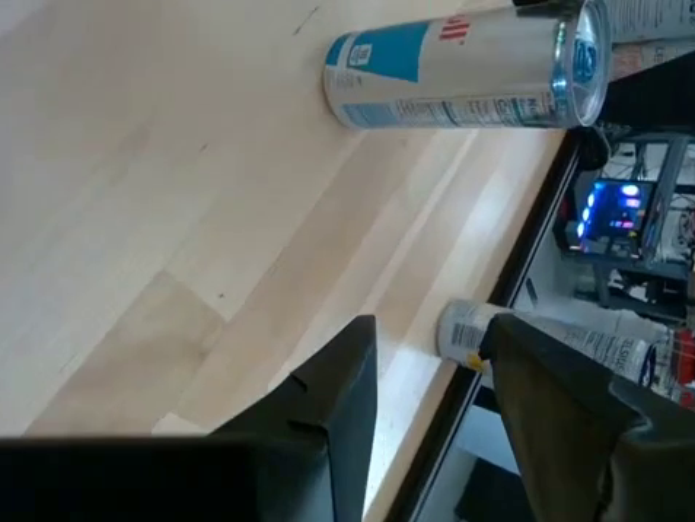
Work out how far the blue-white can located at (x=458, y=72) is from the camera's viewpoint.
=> 20.5 cm or so.
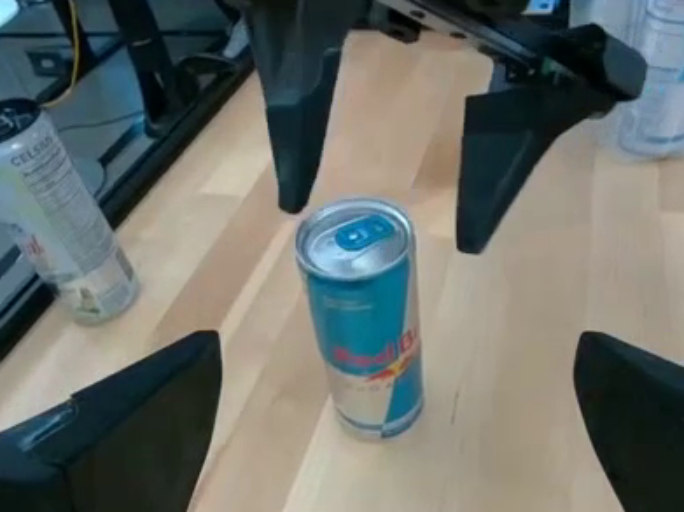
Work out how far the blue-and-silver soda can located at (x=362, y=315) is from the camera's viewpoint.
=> 24.0 cm or so.
